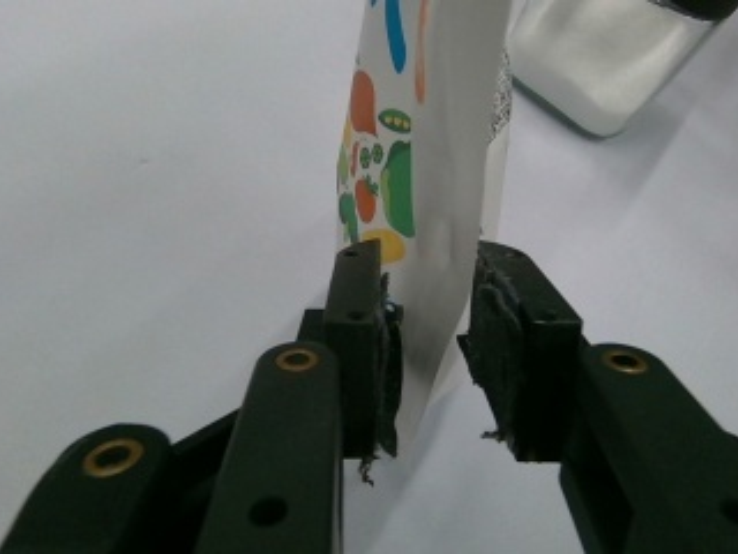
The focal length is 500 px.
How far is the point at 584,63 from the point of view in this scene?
8.45 inches

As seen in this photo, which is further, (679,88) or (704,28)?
(679,88)

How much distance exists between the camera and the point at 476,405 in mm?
158

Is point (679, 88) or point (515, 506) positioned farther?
point (679, 88)

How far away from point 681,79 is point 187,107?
0.27 meters

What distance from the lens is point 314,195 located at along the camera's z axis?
0.18m

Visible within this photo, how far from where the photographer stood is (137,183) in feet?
0.56

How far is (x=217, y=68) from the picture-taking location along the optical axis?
0.21 m

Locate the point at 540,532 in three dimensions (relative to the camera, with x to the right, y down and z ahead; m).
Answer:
(0.049, 0.073, 0.142)

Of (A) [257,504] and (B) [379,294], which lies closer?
(A) [257,504]

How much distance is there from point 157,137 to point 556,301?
0.521 ft

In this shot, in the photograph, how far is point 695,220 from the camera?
0.734 ft

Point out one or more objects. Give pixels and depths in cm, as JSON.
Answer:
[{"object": "silvery foil pack", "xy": [605, 58], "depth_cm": 20.9}]

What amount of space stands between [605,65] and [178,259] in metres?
0.19

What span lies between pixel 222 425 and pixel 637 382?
5.7 cm

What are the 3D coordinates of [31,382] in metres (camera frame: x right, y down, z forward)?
(-0.090, 0.028, 0.134)

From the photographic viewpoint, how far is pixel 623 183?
0.741 ft

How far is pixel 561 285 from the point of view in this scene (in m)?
0.19
